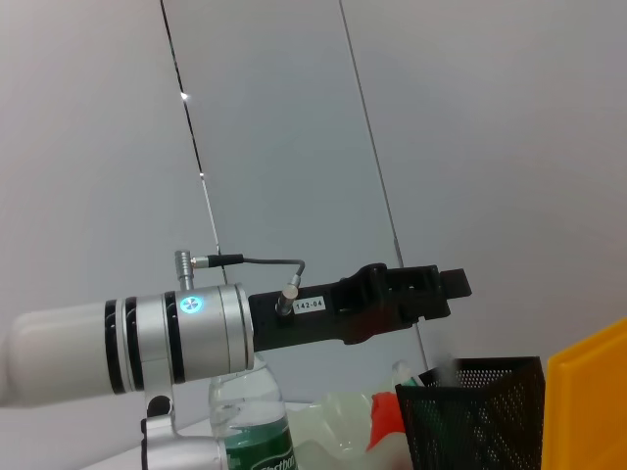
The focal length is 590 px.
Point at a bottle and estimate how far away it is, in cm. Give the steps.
Location: (247, 406)
Edge pixels: (211, 425), (285, 410)
Apparent size = √((285 - 211)² + (425 - 410)²) = 76 px
Physical size ≈ 5.8 cm
Depth = focal length × physical size / apparent size = 590 × 5.8 / 76 = 45.0 cm
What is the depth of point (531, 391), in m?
0.385
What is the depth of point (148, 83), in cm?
99.7
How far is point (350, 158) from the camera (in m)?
0.758
